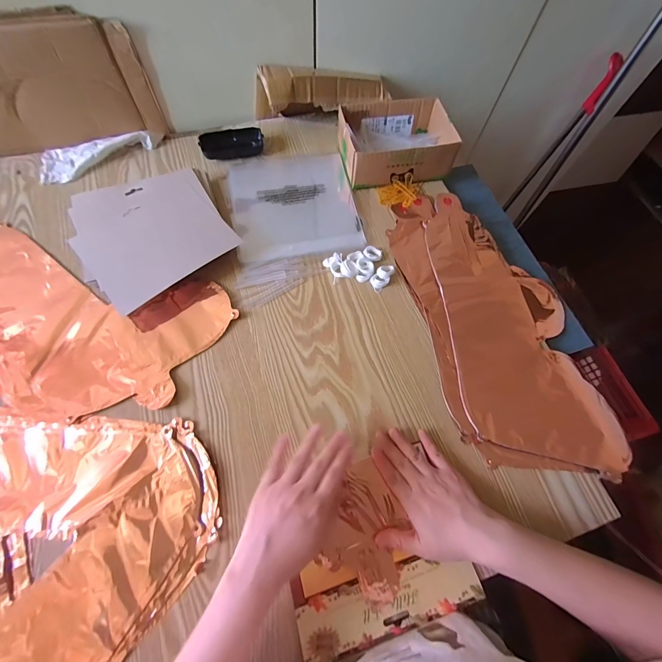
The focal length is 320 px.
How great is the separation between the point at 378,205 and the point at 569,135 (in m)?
0.74

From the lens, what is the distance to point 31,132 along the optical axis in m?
0.55

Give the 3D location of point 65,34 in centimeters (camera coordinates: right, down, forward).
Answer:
(-37.7, -42.1, 45.3)

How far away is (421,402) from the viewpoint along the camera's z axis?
1.387ft

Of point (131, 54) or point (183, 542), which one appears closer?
point (183, 542)

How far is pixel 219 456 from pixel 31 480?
0.21m

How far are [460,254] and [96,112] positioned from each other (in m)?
0.66

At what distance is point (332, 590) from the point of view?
335mm

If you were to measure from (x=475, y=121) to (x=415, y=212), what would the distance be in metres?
0.54

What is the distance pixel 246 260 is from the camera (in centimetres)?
49.1

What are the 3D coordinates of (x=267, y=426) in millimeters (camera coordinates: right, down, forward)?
(-79, 120, 401)

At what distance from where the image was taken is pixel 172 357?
16.86 inches

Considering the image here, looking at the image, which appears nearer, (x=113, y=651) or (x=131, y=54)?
(x=113, y=651)

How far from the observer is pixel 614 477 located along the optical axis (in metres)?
0.39

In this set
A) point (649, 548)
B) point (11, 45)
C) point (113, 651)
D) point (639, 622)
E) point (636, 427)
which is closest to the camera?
point (639, 622)

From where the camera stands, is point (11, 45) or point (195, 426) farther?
point (11, 45)

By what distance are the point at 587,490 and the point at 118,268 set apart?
26.84 inches

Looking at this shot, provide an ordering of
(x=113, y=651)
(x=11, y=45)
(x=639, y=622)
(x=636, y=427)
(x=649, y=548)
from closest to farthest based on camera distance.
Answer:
1. (x=639, y=622)
2. (x=113, y=651)
3. (x=11, y=45)
4. (x=649, y=548)
5. (x=636, y=427)

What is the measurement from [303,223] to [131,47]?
1.205 ft

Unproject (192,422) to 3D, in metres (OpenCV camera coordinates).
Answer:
(-0.173, 0.114, 0.398)

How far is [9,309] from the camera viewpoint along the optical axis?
1.495ft

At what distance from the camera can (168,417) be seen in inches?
15.79

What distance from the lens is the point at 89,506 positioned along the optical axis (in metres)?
0.36
